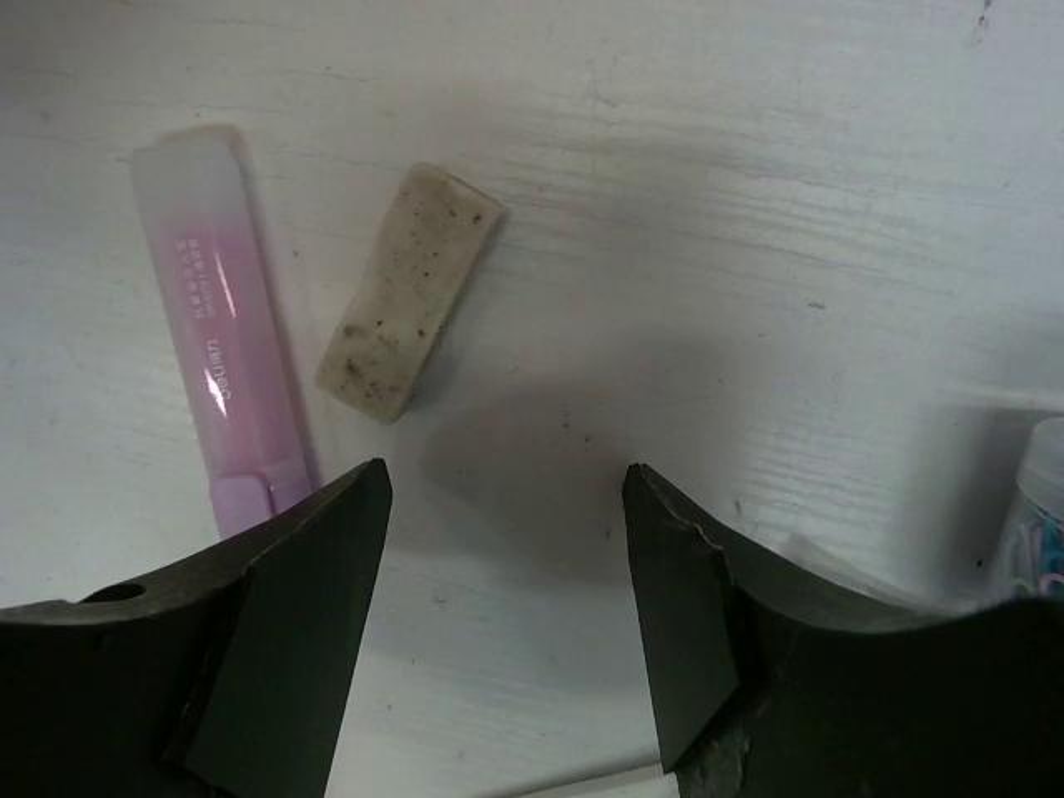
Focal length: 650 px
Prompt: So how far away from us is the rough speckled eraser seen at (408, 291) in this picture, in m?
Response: 0.14

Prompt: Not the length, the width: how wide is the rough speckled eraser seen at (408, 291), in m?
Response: 0.02

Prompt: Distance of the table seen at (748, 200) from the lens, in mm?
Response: 130

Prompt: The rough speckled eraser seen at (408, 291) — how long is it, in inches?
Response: 2

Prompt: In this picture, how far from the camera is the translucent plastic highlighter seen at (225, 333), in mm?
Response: 142

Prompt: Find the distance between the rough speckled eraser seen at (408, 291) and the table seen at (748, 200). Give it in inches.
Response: 3

